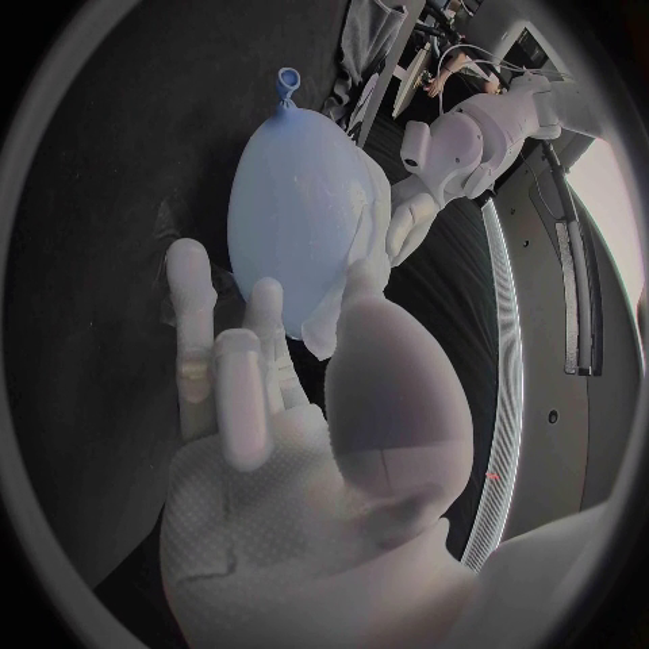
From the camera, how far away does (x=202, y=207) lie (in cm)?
12.4

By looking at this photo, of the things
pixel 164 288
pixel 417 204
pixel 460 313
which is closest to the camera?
pixel 164 288

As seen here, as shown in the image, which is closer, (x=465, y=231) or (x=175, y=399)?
(x=175, y=399)

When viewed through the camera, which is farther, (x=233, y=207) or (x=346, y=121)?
(x=346, y=121)

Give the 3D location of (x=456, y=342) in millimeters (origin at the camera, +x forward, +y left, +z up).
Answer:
(1003, -893, -101)

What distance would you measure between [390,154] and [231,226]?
1.788 m

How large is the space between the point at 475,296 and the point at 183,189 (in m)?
1.780

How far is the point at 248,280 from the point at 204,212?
66 millimetres

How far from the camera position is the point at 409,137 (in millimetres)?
153

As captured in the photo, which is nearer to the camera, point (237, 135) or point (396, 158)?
point (237, 135)

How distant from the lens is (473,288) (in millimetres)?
1215

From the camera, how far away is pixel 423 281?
3.330 feet

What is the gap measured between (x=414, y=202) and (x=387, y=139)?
1903mm

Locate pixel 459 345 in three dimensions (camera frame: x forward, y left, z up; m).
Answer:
(1.006, -0.922, -0.116)

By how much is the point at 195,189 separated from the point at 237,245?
5.2 cm

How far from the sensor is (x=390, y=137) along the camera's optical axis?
144.0 centimetres

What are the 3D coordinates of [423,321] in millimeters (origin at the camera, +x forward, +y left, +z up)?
(937, -586, 11)

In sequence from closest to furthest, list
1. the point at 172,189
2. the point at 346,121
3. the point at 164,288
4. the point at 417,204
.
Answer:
the point at 172,189 → the point at 164,288 → the point at 417,204 → the point at 346,121

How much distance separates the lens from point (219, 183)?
0.127 metres

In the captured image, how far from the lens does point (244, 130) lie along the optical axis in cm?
11.6

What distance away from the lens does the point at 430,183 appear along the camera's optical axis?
0.170m

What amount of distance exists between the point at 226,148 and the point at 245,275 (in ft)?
0.294

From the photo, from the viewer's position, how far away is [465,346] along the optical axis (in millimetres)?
1027
